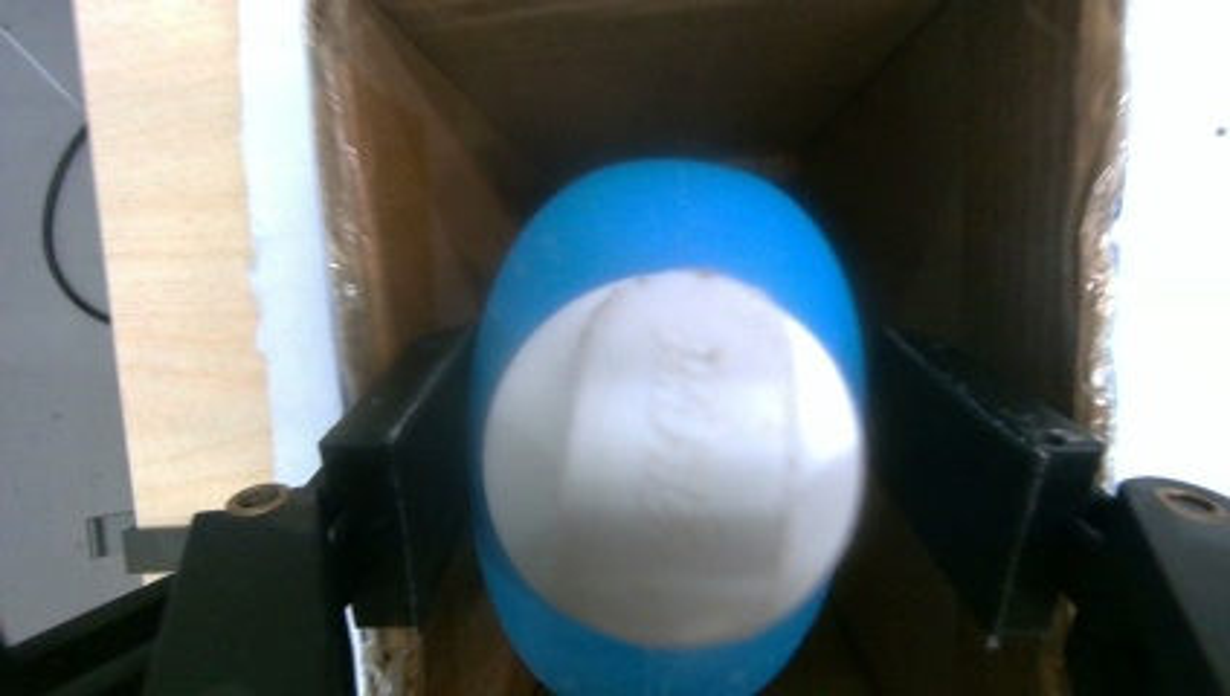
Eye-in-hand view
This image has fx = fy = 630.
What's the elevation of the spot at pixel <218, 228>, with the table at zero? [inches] Its height is 0 in.
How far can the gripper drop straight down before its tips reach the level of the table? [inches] The drop is 5 in.
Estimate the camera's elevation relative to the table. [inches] The camera is at 10 in.
